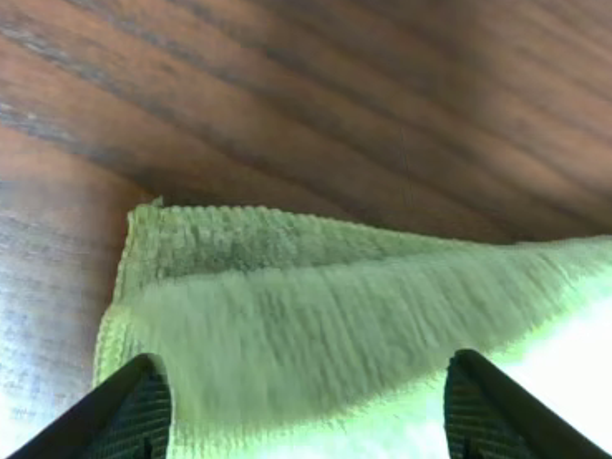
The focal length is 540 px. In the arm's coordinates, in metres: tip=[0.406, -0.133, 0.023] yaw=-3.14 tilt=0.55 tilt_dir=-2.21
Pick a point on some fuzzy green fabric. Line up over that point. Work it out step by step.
Fuzzy green fabric: pixel (302, 317)
Spot straight below the gripper: (248, 333)
Offset right in the image ≈ 0.013 m
Offset up in the image ≈ 0.002 m
Image right, in the arm's axes = (cos(yaw), sin(yaw)) = (cos(-3.14), sin(-3.14)) = (-1.000, -0.002)
Image up, in the arm's axes = (-sin(yaw), cos(yaw)) = (0.002, -1.000)
Move = offset right × image right + offset up × image up = 0.013 × (-1.000, -0.002) + 0.002 × (0.002, -1.000) = (-0.013, -0.002) m
Target = tip + move = (0.406, -0.133) + (-0.013, -0.002) = (0.393, -0.135) m
Length of the move = √((-0.013)² + (-0.002)²) = 0.013 m
Lined up already (within 0.02 m)? 0.013 < 0.02, so yes
